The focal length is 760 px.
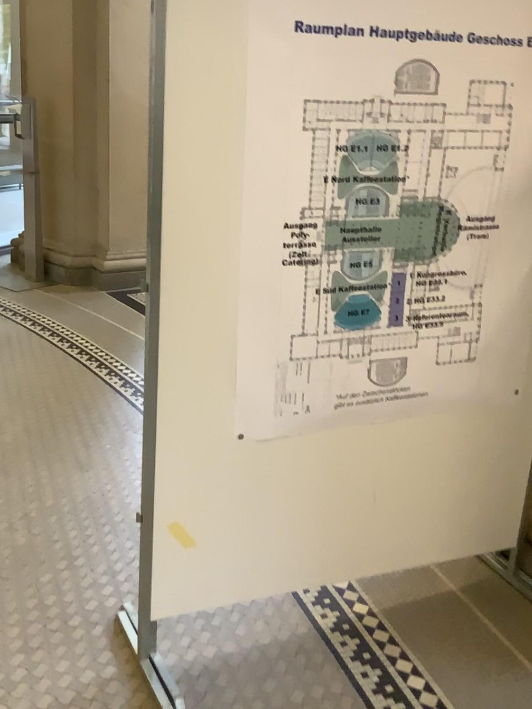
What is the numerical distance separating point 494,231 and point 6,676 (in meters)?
1.74

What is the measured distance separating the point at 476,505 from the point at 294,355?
0.86m

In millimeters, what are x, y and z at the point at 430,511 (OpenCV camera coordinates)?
(491, 471, 2308)

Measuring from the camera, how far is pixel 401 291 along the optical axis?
78.3 inches

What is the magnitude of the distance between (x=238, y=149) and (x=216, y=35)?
0.25m

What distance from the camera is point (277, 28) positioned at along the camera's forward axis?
1634mm

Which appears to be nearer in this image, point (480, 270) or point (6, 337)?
point (480, 270)

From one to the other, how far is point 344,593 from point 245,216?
4.19ft

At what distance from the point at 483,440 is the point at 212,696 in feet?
3.43

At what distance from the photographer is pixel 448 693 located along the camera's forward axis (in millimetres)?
2055

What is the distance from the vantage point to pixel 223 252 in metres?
1.77

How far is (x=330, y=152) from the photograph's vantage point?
70.1 inches

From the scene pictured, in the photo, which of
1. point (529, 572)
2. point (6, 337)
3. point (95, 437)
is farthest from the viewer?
point (6, 337)

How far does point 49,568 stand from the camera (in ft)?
7.93

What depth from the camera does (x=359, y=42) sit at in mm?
1714

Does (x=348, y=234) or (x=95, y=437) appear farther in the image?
(x=95, y=437)

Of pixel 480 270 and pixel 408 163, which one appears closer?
pixel 408 163

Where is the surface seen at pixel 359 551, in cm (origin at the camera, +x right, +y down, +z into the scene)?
(27, 57, 225)

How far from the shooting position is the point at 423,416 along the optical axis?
7.09 feet

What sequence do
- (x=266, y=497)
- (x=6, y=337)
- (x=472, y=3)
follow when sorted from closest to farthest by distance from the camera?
(x=472, y=3)
(x=266, y=497)
(x=6, y=337)

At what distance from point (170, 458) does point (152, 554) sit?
0.89 ft

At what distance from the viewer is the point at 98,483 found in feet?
9.68

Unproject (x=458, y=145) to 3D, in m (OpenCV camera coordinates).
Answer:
(0.49, -0.53, 1.90)
